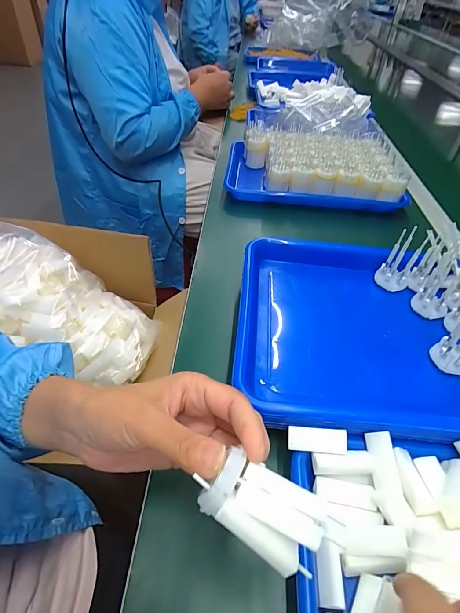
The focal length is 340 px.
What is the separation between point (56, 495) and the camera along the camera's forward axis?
345 millimetres

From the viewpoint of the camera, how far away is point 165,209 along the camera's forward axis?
1.030 metres

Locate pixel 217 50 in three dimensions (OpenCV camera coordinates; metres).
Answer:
(-0.079, -1.606, 2.149)

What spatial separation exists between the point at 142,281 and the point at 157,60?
24.31 inches

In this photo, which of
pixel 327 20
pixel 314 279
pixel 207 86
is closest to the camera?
pixel 314 279

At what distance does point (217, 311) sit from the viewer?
4.025ft

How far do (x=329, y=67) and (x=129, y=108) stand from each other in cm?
95.3

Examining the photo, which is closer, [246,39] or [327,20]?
[327,20]

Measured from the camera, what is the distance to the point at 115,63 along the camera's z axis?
785 mm

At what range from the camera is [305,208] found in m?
0.619

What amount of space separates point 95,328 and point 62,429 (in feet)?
1.013

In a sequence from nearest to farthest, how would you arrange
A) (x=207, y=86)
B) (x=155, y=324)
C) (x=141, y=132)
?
(x=155, y=324)
(x=141, y=132)
(x=207, y=86)

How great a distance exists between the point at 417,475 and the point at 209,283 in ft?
3.221

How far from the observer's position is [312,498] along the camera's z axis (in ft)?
0.590

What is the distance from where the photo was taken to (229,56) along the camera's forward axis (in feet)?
7.133

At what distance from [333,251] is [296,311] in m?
0.111

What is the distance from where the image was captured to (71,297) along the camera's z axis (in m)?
0.535

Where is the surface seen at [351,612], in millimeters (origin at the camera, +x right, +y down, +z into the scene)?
(78, 197, 221)

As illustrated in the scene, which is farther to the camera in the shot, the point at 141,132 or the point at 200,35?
the point at 200,35

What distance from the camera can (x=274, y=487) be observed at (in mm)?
180

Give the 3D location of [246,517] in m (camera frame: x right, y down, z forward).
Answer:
(0.008, 0.106, 0.171)

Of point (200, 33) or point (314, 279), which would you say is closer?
point (314, 279)

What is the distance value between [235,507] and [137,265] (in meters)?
0.558
